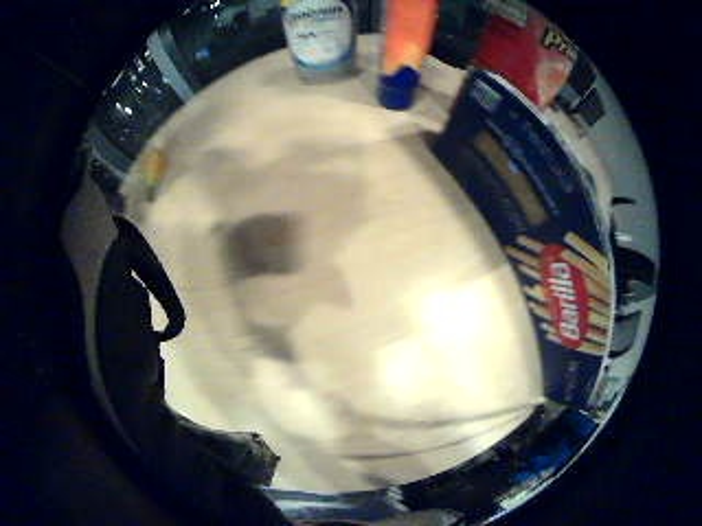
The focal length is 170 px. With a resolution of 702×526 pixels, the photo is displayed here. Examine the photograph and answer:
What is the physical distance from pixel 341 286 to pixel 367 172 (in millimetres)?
53

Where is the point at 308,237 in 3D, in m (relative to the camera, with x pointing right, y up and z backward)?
(-0.020, 0.001, -0.071)

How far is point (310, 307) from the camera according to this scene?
0.213 feet

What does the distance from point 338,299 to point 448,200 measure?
0.07 m

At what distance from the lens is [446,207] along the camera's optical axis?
0.07m

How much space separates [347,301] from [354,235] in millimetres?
27

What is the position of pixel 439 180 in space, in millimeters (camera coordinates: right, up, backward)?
(42, 29, -75)

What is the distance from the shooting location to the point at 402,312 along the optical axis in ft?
0.21

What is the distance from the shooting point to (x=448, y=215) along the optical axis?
7.1cm

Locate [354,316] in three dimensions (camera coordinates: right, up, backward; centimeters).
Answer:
(0.0, -3.1, -6.4)

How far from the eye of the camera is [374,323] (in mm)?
63

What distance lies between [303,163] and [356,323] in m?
0.08

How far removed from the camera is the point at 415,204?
0.07 meters

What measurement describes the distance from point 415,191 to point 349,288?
0.05 m

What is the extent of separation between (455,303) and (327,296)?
5.3 centimetres

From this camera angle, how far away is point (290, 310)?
65 mm

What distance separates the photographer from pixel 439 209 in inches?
2.82

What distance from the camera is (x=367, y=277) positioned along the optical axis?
67 millimetres
